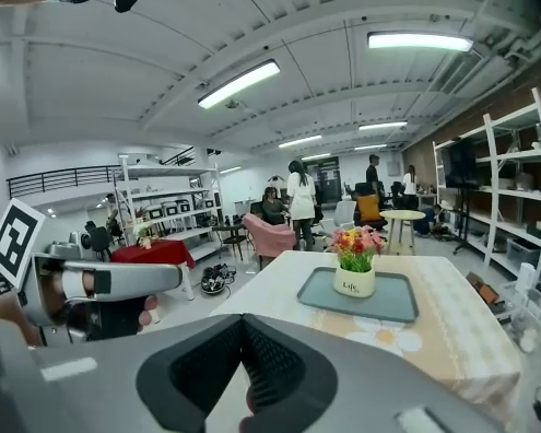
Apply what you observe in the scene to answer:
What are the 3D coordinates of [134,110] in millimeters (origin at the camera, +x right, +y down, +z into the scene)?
(-2229, -1925, 2070)

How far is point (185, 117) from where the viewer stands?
9.655 feet

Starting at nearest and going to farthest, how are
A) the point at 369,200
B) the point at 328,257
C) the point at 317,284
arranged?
the point at 317,284 < the point at 328,257 < the point at 369,200

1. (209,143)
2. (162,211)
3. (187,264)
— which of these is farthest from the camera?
(209,143)

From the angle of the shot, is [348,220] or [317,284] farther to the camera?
[348,220]

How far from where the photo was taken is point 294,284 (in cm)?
56.7

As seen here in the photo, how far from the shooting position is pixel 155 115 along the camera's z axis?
7.056ft

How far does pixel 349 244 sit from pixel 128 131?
3.856 metres

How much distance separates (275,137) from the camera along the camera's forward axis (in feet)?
17.395

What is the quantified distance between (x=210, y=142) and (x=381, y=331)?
4.948m

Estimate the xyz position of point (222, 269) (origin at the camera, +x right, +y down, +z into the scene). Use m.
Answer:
(-0.717, 0.799, 2.334)

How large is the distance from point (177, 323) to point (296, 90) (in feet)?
13.201

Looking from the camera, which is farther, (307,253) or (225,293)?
(225,293)

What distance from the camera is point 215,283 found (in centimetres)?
194.6

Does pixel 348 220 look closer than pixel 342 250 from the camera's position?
No

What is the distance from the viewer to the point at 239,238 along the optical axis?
3045mm

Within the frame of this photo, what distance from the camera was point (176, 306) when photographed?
5.320 ft

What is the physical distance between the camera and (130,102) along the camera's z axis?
5.950 ft

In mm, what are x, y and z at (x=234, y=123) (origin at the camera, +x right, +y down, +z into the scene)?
(-823, -2324, 3800)

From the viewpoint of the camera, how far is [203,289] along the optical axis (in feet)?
6.050

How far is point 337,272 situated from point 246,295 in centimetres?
30.9

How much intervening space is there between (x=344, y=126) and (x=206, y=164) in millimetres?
4204

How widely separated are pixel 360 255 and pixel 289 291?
0.255m
